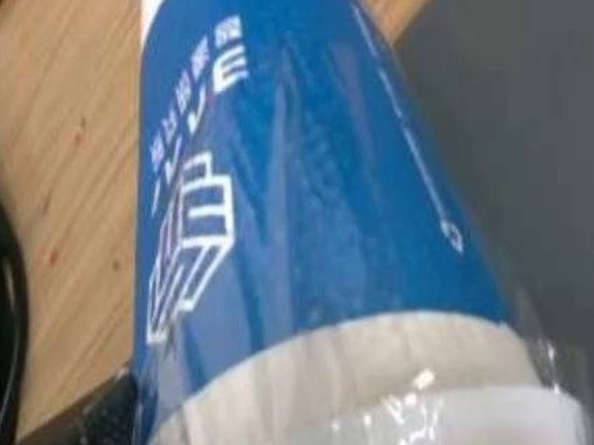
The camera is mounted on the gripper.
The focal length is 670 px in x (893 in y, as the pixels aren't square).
What's the z-distance of point 582,379 from the camera? 15.2 cm
What's the z-distance of point 432,65 from the camera? 20.0 cm
What's the z-distance of point 339,33 from the camera? 15.7 cm
What's the z-distance of point 531,47 from the camera? 18.2 cm
What's the z-distance of point 412,42 from the camera? 20.6 cm
